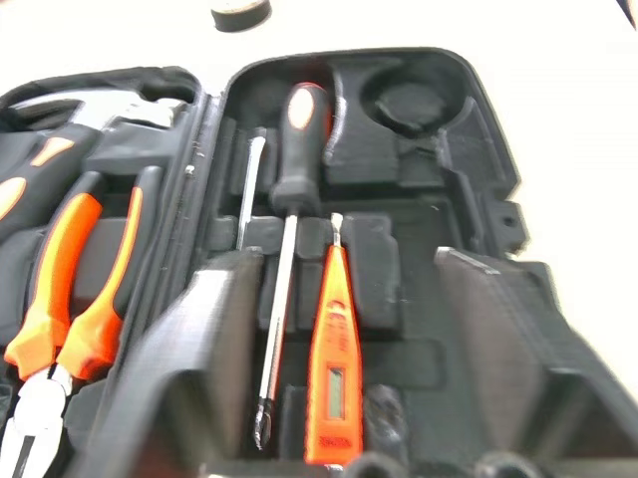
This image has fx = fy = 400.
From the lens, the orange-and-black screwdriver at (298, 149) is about 18.9 centimeters away.
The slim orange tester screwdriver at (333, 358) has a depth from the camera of 11.7 centimeters.
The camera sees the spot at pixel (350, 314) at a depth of 13.3 centimeters.
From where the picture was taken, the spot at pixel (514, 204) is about 15.7 centimeters away.
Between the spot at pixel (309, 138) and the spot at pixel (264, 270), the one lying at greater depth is the spot at pixel (309, 138).
